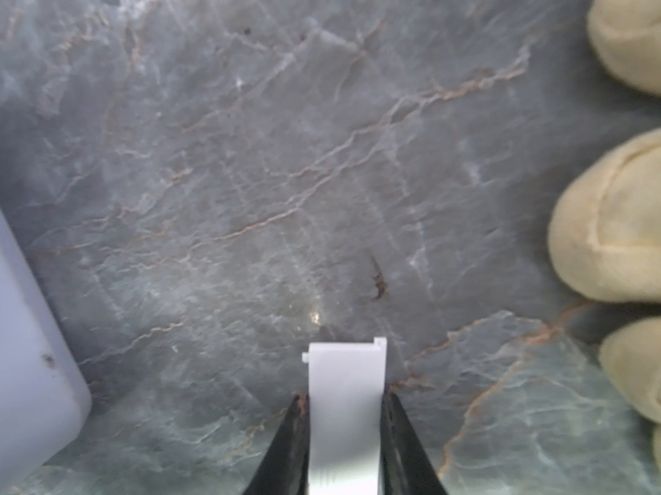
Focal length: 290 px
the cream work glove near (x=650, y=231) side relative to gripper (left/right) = right
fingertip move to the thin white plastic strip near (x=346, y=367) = 0.001 metres to the right, then 0.014 metres up, then 0.005 metres forward
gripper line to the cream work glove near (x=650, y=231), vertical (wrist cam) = 0.065 metres up
